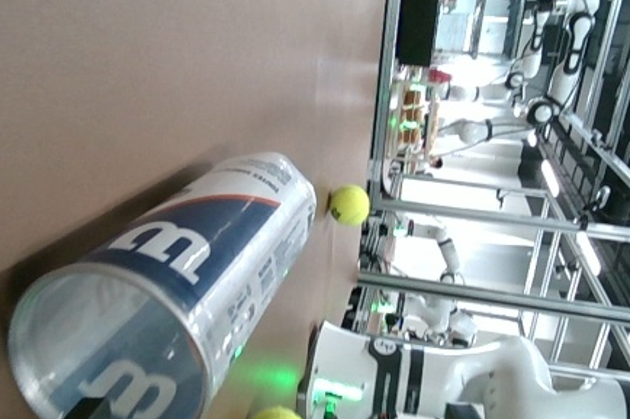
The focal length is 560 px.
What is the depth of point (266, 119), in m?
0.491
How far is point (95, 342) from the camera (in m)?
0.215
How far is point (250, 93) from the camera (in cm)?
43.9
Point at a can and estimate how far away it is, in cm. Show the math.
Location: (142, 324)
Edge pixels: (128, 229), (222, 377)
Size in pixels = sqrt((222 - 128)^2 + (377 - 229)^2) = 175 px
Physical size ≈ 7.0 cm
Depth = focal length * physical size / size in pixels = 560 * 7.0 / 175 = 22.4 cm
